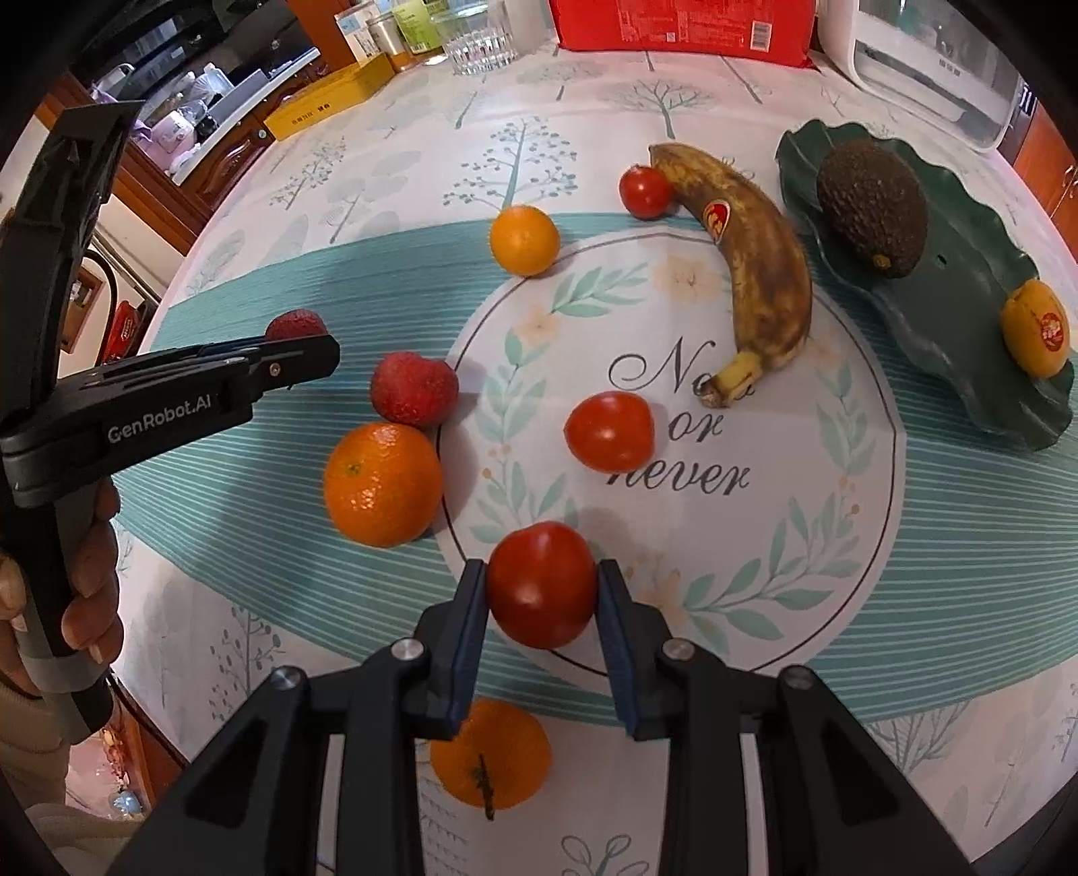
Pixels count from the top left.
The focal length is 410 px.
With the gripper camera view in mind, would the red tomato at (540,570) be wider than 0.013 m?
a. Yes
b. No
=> a.
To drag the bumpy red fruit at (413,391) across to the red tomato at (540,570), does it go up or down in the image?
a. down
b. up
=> a.
